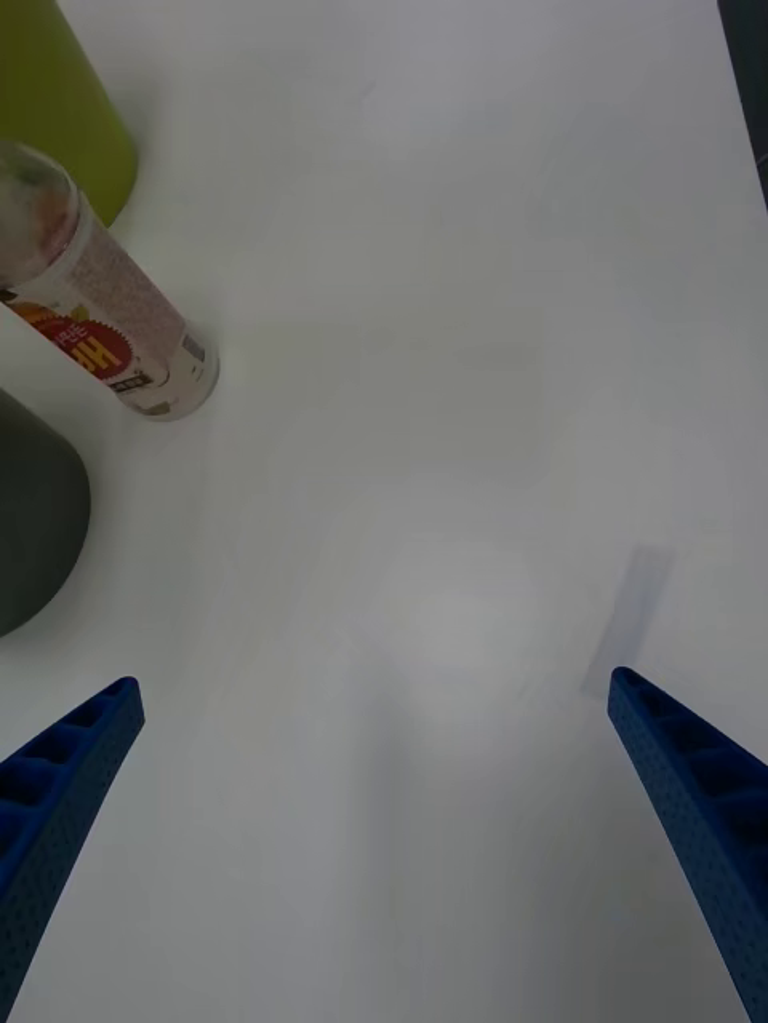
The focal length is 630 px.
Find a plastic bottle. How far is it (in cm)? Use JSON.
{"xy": [56, 264], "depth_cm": 28.2}
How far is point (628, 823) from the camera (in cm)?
29.4
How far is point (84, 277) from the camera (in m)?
0.296
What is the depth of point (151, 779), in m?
0.349
